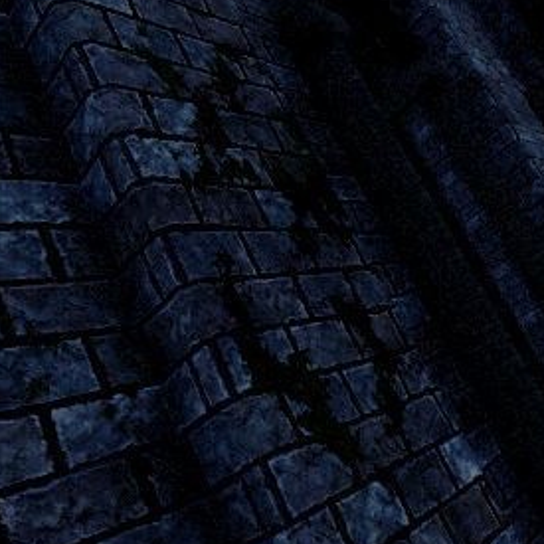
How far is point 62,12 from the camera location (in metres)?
2.33

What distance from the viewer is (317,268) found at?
2358 mm

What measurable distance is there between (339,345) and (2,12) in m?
1.71

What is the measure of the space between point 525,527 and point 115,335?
6.56 ft

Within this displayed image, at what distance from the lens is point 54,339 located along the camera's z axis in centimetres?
195

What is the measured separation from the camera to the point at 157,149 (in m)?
2.19

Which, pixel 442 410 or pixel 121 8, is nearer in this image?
pixel 442 410

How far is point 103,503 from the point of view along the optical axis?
1.76m

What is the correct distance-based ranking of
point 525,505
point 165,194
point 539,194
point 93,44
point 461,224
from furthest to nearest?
1. point 539,194
2. point 461,224
3. point 525,505
4. point 93,44
5. point 165,194

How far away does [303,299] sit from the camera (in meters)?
2.21

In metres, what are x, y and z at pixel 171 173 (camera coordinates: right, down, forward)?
(-0.30, -0.32, 2.17)

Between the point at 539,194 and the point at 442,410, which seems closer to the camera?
the point at 442,410

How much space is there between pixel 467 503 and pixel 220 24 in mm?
2234

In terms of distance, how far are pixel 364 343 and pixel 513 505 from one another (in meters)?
1.23

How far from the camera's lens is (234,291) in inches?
80.2

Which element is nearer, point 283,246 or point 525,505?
point 283,246

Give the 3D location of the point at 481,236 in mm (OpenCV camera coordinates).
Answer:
(1500, -254, 4308)

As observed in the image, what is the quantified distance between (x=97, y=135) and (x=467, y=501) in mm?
1754

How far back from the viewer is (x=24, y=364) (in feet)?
6.09

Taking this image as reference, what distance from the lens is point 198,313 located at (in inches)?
76.2

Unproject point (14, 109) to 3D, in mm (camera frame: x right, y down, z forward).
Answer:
(-815, -534, 2340)

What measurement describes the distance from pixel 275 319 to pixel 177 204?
0.47 metres

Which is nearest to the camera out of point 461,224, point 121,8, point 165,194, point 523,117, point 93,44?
point 165,194
